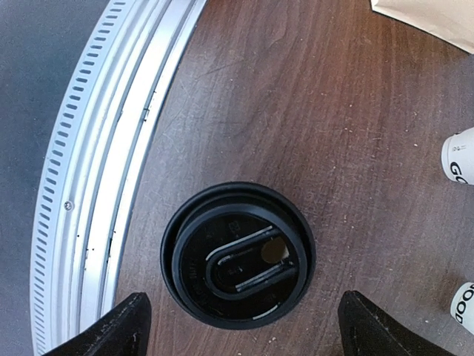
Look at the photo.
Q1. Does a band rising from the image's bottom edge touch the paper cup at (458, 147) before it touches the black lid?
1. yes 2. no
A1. 2

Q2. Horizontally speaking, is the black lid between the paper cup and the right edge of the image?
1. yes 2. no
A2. 2

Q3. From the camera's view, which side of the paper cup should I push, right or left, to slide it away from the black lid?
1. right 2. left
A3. 2

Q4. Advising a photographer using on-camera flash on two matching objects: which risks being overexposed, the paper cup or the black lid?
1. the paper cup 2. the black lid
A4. 2

